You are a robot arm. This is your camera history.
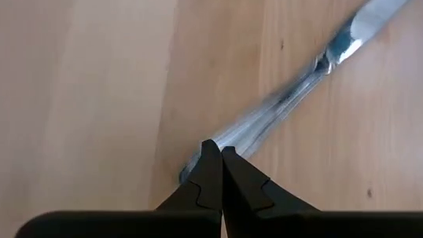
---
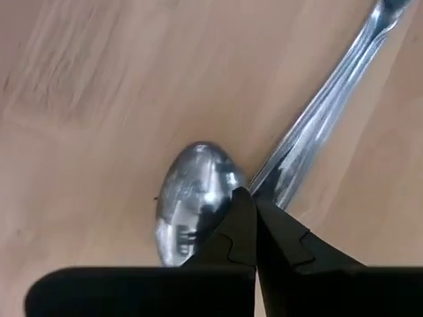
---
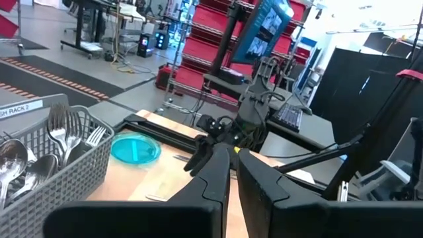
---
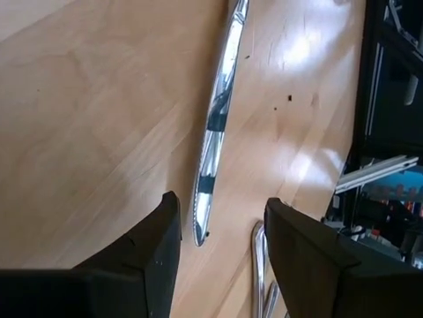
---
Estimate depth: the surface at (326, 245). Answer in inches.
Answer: 2.8 inches
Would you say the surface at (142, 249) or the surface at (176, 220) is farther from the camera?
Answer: the surface at (176, 220)
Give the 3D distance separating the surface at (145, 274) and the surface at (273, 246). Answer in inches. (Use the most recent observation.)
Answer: 1.9 inches
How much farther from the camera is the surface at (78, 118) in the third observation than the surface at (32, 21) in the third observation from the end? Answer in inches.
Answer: 11.6 inches
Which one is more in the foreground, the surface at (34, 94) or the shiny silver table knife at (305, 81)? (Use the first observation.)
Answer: the surface at (34, 94)
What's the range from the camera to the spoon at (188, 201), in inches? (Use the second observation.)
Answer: 4.1 inches
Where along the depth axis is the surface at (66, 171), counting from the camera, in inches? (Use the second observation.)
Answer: 4.4 inches
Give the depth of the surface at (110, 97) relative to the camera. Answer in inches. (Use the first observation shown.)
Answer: 4.1 inches
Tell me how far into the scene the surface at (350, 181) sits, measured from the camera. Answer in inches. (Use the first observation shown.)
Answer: 5.3 inches
